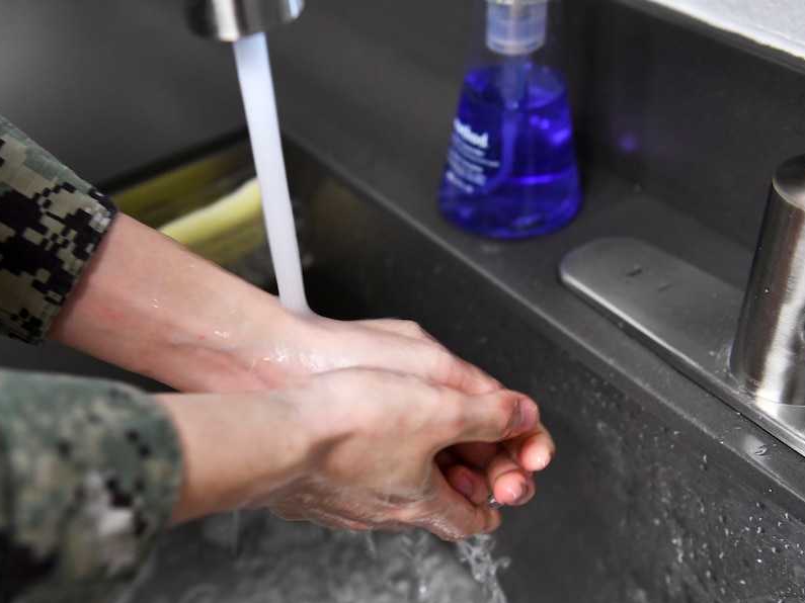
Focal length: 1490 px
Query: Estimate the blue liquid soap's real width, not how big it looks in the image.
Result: 75 mm
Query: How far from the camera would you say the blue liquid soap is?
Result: 881 mm
